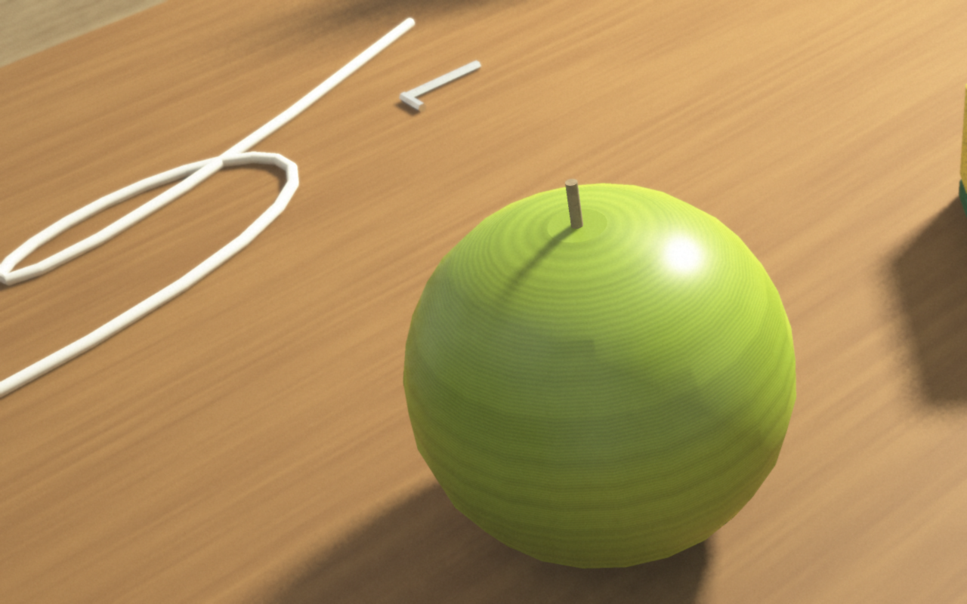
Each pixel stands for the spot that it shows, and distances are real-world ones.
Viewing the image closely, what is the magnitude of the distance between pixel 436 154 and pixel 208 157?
0.285 feet

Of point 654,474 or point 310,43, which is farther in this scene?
point 310,43

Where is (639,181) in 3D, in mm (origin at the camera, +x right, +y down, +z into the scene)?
(50, -38, 419)

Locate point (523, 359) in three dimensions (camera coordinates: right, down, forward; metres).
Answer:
(0.008, 0.011, 0.250)

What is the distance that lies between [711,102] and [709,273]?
8.20 inches

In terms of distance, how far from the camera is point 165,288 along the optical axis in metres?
0.41

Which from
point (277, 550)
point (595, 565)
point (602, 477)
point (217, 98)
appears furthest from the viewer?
point (217, 98)

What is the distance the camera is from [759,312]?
0.857 ft

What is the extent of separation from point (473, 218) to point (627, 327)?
0.17 m

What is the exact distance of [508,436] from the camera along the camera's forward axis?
251 millimetres

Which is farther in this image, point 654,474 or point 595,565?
point 595,565

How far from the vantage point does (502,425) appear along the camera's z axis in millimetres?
252

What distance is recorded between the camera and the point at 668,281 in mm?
253

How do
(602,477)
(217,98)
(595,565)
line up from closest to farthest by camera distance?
(602,477) → (595,565) → (217,98)

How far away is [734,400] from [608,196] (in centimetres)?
5.1

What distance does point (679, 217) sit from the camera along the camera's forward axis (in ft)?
0.88

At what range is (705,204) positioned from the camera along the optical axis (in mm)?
403

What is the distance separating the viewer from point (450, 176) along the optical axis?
0.44m

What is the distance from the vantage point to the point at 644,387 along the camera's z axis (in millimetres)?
245

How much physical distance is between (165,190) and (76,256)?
0.142 feet

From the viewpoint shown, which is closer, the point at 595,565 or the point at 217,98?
the point at 595,565

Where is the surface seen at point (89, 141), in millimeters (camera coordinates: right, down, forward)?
(-150, -61, 503)

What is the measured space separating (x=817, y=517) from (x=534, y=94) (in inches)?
8.92
